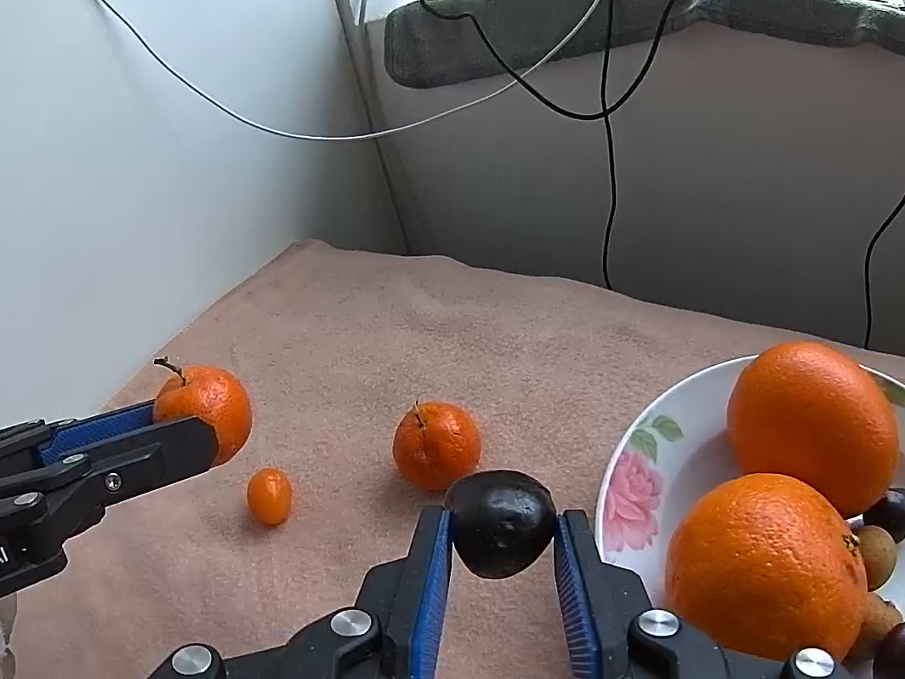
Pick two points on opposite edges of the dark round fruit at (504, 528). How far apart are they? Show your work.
Real size: about 2.5 cm
Endpoints: (483, 471), (521, 572)
Size in pixels = sqrt((521 - 483)^2 + (572 - 471)^2) = 108 px
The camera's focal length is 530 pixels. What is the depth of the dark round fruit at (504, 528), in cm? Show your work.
Depth = focal length * real size / size in pixels = 530 * 2.5 / 108 = 12.3 cm
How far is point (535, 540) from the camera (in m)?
0.114
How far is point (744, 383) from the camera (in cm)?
18.4
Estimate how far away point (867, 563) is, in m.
0.147
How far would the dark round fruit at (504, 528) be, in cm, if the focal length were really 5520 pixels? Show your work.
Depth = focal length * real size / size in pixels = 5520 * 2.5 / 108 = 127.8 cm
